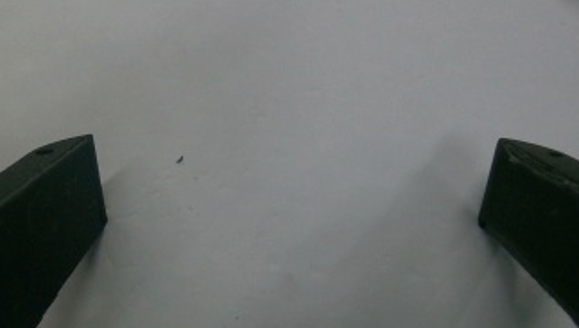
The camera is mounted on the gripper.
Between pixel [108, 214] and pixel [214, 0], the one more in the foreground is pixel [108, 214].
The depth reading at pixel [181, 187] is 97 millimeters.
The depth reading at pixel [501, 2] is 132 millimeters.
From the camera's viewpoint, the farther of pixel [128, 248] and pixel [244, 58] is pixel [244, 58].
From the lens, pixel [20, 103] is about 103 millimeters away.
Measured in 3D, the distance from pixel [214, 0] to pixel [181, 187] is 63 millimeters.
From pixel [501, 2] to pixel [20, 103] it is 152 millimeters.
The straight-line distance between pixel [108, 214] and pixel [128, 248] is 10 millimeters.
